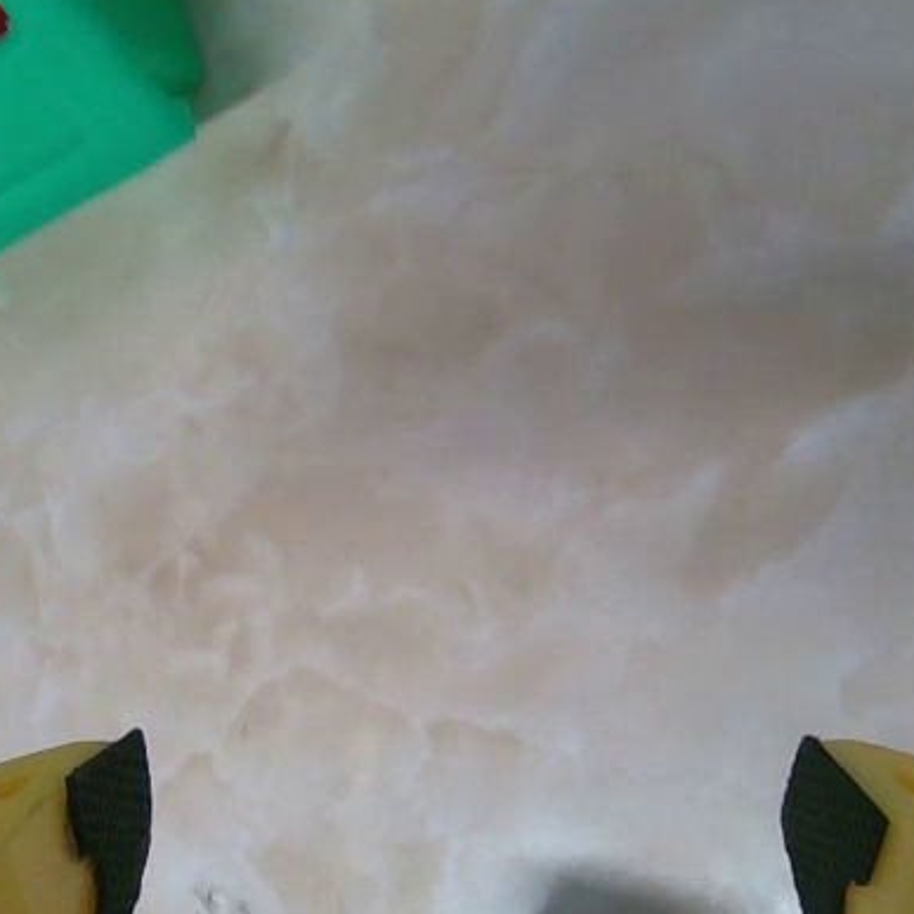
Prompt: Checking alignment with the green container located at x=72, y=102: does the arm go left or right?
Response: left

Prompt: Depth estimate for the green container, please.
Response: 0.159 m

Prompt: Based on the hand-eye camera, up or down to aim at the green container?
Response: up

